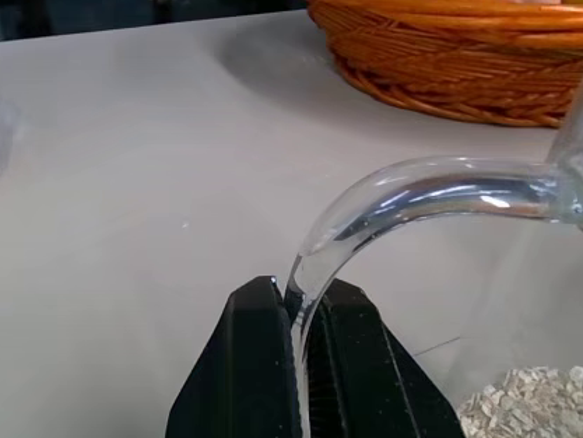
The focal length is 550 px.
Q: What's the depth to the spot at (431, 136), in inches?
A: approx. 12.2 inches
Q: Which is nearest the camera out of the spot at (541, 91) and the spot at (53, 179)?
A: the spot at (53, 179)
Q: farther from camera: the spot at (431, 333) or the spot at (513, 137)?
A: the spot at (513, 137)
